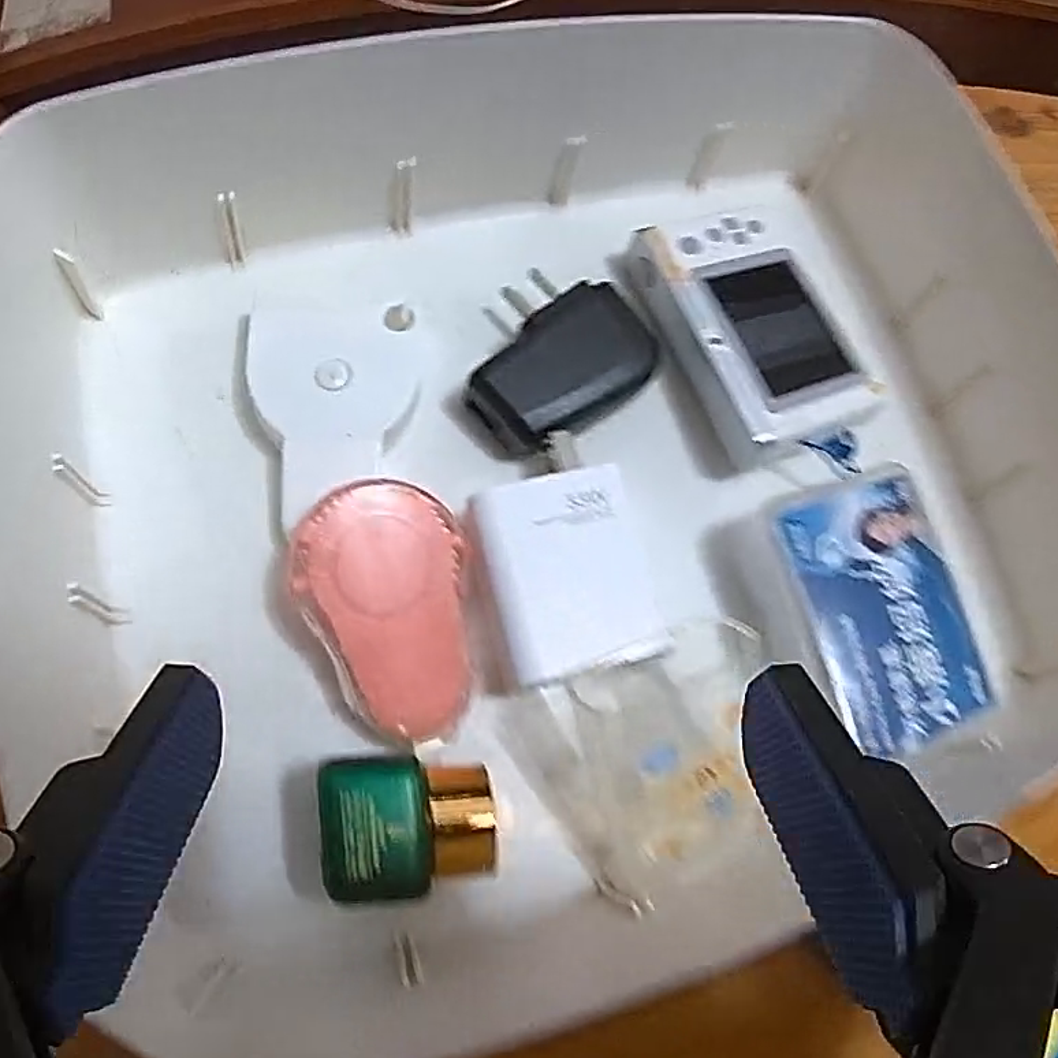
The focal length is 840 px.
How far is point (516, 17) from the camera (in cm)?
81.7
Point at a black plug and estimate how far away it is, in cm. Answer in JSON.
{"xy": [562, 372], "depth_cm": 24.7}
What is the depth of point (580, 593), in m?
0.22
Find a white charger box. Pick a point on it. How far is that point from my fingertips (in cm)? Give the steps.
Where the fingertips would meet: pixel (471, 678), depth ≈ 13.1 cm
White charger box: pixel (569, 584), depth ≈ 21.9 cm
Forward = object depth − fingertip depth = 21.9 − 13.1 = 8.8 cm
Right of the fingertips ≈ 2.6 cm
Down from the fingertips ≈ -0.2 cm
Total distance = √(forward² + right² + down²) = √(8.8² + 2.6² + (-0.2)²) = 9.2 cm
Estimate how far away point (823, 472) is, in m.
0.27
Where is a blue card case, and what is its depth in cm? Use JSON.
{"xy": [883, 625], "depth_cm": 21.6}
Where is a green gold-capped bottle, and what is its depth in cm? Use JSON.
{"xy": [398, 830], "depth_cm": 18.0}
